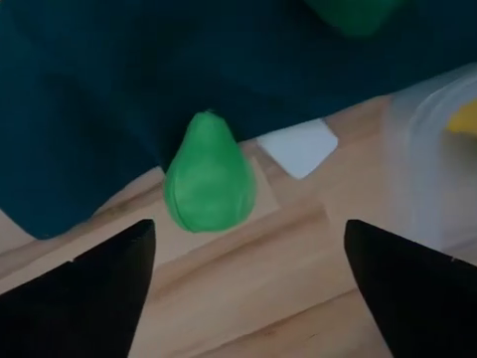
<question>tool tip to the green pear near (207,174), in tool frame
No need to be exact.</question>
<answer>18mm left, 5mm up, 51mm forward.</answer>
